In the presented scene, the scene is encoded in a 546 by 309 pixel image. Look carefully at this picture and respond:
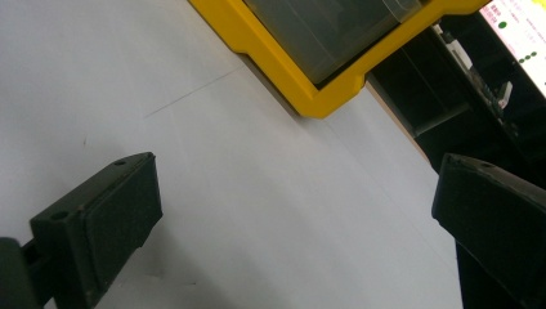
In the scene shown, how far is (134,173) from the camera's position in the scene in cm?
7.4

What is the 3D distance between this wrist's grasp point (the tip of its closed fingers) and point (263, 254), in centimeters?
5.2

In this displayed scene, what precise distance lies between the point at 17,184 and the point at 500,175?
143mm

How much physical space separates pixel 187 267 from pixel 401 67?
1.663 m

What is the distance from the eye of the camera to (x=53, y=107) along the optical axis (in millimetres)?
107

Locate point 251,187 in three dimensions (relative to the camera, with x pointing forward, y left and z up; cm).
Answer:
(15.4, 1.1, -1.8)

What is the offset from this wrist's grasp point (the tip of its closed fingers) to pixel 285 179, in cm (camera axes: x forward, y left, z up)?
(6.2, 0.1, -0.9)

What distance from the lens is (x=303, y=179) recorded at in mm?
187

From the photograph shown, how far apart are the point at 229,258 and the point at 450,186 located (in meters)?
0.092

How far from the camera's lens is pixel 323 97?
0.618ft

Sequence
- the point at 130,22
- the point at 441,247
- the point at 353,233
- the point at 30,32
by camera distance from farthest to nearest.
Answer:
the point at 441,247
the point at 353,233
the point at 130,22
the point at 30,32

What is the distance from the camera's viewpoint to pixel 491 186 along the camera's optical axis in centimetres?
7.2

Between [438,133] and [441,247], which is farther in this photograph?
[438,133]

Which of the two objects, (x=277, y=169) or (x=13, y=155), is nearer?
(x=13, y=155)

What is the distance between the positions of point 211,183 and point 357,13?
0.429 ft

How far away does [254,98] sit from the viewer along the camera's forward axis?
192 mm

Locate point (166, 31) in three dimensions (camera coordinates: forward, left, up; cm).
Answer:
(16.7, 6.3, 7.4)

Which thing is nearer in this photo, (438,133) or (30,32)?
(30,32)

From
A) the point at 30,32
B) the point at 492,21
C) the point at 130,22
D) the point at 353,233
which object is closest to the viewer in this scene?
the point at 30,32

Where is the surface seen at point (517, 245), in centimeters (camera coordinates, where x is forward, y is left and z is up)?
(6.6, -5.8, -2.2)

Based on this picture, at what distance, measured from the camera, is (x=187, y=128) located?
0.472 ft

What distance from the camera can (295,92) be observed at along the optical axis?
7.68 inches

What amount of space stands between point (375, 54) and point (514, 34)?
1.443m

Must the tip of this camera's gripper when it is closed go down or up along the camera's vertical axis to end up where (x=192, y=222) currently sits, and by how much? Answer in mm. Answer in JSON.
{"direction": "down", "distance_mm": 23}

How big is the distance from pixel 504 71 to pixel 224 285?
154.5cm

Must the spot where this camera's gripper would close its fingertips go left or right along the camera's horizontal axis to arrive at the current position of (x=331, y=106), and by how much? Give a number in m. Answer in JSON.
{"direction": "right", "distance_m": 0.031}

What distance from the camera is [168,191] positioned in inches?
4.78
